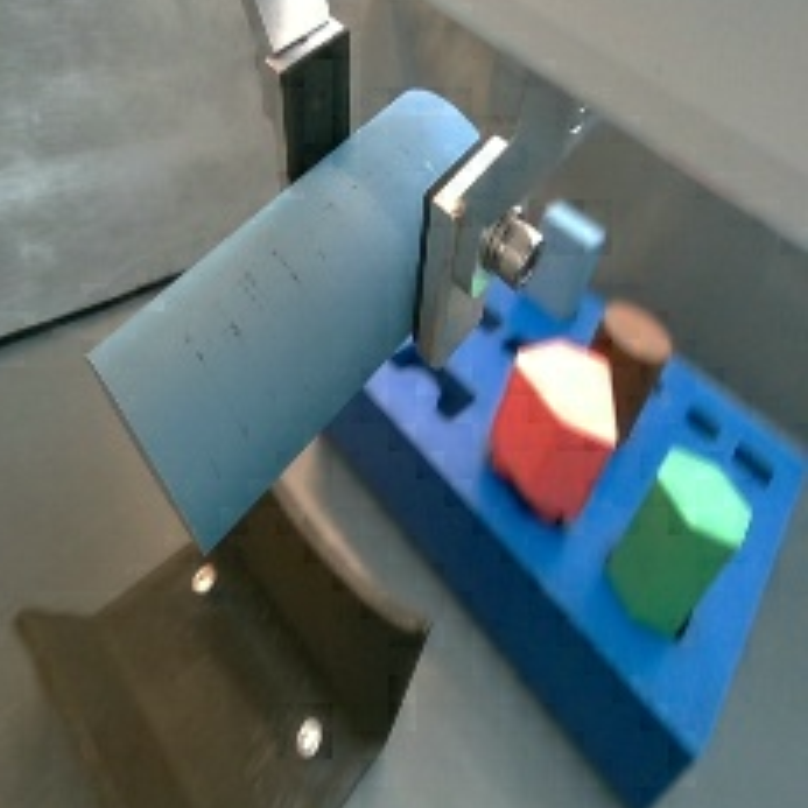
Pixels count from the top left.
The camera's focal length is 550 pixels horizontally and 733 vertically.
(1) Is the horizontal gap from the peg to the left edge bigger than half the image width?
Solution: No.
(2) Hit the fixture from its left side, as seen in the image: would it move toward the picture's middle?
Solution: Yes.
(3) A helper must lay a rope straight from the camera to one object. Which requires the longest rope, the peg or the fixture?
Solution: The fixture.
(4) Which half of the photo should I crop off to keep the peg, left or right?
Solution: Right.
